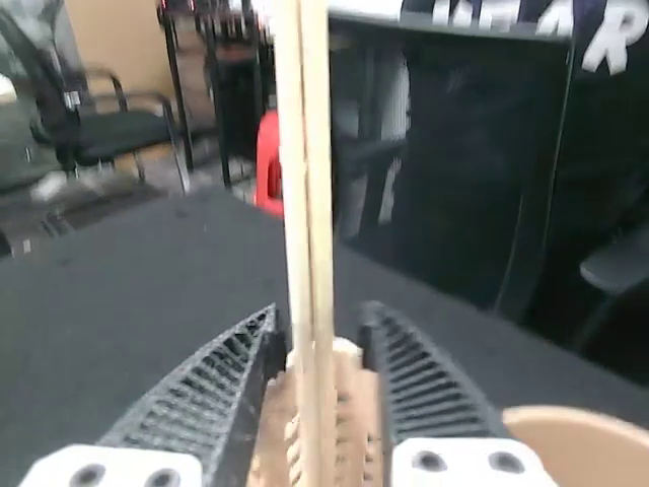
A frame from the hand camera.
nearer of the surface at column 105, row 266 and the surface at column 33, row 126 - the surface at column 105, row 266
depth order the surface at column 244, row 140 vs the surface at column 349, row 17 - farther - the surface at column 244, row 140
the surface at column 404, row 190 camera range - 64 centimetres
